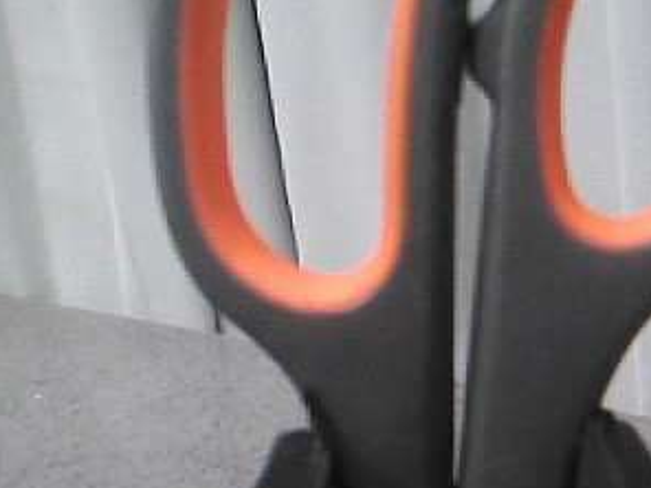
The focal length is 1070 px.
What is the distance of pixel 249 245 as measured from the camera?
11.9cm

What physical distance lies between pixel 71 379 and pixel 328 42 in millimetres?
232

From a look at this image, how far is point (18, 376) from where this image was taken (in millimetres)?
616

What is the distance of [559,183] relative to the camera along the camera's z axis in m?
0.117

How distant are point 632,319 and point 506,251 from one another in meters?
0.016

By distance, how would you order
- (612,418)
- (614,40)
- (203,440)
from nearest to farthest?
(612,418)
(614,40)
(203,440)

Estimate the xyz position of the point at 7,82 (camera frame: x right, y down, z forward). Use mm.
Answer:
(-194, -100, 696)

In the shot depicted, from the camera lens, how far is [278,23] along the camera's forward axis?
1.754ft

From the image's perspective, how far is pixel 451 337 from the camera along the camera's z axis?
12.1 cm

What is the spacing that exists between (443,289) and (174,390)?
0.465 metres

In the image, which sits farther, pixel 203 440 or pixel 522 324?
pixel 203 440

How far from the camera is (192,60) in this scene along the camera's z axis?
0.120 m

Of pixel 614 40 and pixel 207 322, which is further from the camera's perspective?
pixel 207 322

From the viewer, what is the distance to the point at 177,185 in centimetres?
11.8

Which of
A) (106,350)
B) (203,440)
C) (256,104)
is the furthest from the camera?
(106,350)

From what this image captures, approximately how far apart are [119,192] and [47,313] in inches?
4.54

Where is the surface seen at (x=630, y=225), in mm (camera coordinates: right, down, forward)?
(34, -2, 119)

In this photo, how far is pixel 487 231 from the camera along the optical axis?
0.391ft

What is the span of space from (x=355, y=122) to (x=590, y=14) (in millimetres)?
148

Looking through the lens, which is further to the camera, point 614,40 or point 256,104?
point 256,104

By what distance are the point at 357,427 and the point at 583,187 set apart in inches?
13.80

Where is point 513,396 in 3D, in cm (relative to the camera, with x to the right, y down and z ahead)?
(2.0, 1.7, 11.5)

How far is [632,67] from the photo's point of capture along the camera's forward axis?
16.17 inches
